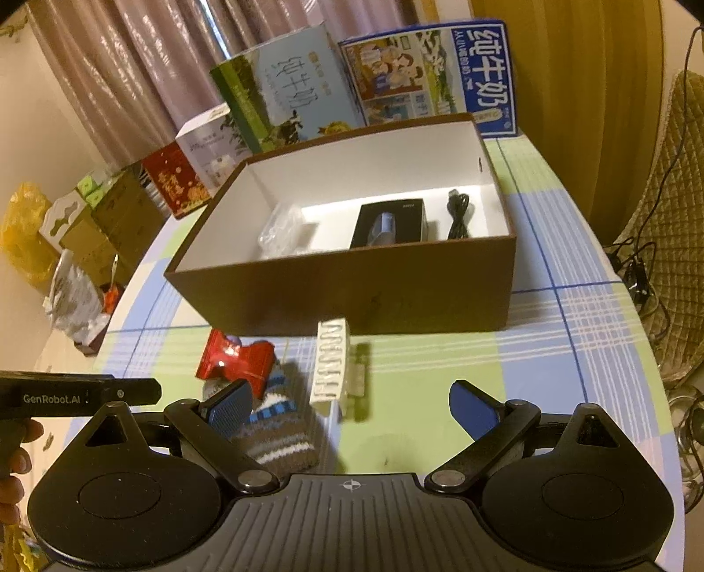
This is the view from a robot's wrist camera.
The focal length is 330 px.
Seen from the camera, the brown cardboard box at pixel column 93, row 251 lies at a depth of 99.4 centimeters.
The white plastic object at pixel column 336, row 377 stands 4.6 centimeters high.
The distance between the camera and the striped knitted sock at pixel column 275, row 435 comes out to 24.5 centimeters.
